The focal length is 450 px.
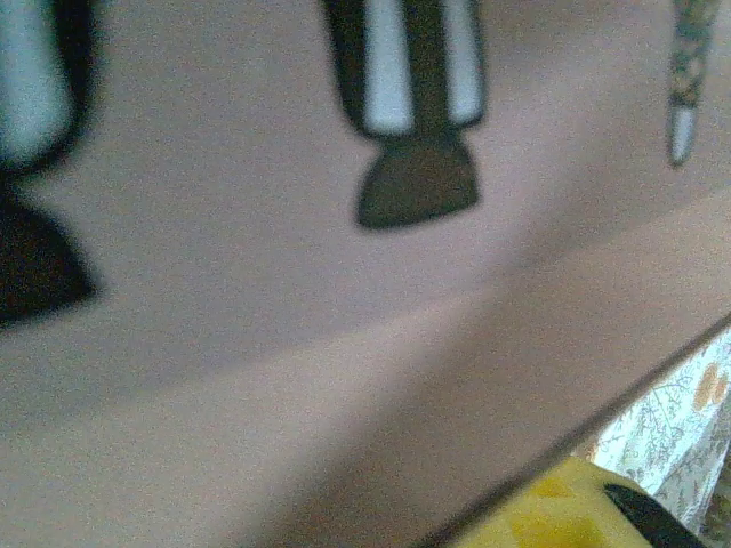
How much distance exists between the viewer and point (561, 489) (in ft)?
0.204

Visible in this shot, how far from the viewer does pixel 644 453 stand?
0.290 meters

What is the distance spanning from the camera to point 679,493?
14.11 inches

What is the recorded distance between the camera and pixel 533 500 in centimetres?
5.9

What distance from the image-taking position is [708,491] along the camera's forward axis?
416 mm

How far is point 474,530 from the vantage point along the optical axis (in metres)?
0.059
